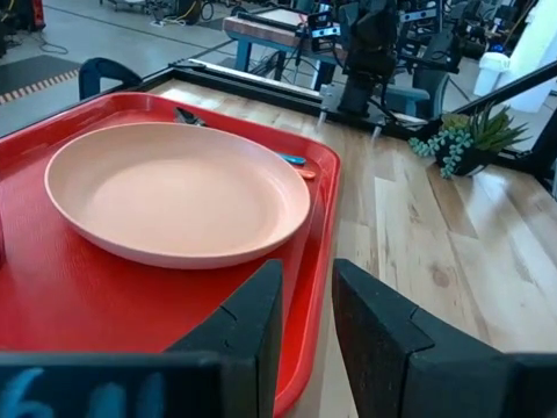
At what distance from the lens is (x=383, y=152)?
66.1cm

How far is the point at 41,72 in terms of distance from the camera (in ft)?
10.082

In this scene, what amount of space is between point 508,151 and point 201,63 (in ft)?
2.142

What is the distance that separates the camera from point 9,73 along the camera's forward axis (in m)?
2.908

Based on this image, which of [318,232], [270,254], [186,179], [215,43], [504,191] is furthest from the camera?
[215,43]

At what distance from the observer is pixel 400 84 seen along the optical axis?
2.089 metres

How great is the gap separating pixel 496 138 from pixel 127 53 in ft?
12.761

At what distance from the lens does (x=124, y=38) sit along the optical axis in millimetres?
4178

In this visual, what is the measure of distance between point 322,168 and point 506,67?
18.773 ft

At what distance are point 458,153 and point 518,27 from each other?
5.473 meters

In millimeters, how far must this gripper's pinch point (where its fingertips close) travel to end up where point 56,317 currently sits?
226

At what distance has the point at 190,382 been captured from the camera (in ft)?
0.116

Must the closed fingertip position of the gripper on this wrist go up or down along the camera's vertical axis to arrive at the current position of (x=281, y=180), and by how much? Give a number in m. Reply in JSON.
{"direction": "up", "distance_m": 0.053}

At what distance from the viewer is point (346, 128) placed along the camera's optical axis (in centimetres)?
72.9

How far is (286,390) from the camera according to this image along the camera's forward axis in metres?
0.226

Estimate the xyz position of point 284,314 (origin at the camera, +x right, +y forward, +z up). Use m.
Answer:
(0.005, 0.300, -0.084)

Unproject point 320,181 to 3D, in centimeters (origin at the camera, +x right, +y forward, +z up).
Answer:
(5.7, 50.6, 3.7)

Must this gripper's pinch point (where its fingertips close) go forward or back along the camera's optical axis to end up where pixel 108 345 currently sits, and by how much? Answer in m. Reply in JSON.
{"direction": "forward", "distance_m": 0.137}

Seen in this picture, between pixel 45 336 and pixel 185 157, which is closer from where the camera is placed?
pixel 45 336

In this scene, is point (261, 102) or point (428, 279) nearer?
point (428, 279)

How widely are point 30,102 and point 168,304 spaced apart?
9.597 ft

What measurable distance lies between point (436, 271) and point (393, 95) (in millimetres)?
1757

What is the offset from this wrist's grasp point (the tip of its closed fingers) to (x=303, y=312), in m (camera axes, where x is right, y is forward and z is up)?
(0.009, 0.177, -0.059)

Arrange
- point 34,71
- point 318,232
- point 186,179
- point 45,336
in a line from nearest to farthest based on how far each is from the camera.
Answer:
point 45,336 → point 318,232 → point 186,179 → point 34,71

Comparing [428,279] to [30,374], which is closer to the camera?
[30,374]

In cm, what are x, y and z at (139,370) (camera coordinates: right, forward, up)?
(-1.3, 3.5, -1.5)

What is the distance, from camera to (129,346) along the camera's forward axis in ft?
0.817
